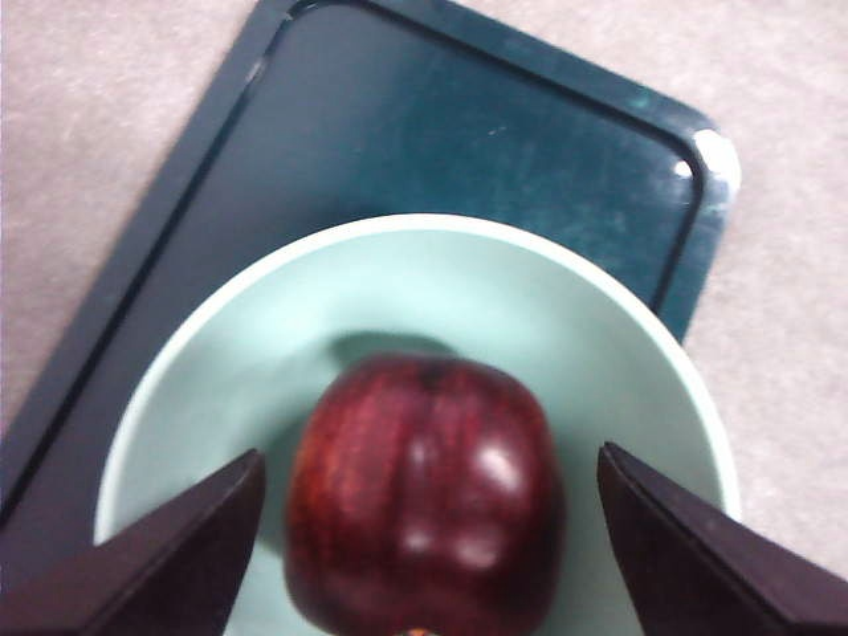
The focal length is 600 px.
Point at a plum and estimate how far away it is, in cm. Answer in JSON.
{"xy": [425, 497], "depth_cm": 12.1}
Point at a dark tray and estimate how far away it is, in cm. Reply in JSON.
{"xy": [436, 131], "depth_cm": 19.6}
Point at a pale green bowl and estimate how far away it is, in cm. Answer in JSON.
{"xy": [595, 330], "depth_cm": 14.2}
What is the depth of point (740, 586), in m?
0.07
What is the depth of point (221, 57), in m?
0.20
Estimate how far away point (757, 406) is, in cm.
18.6
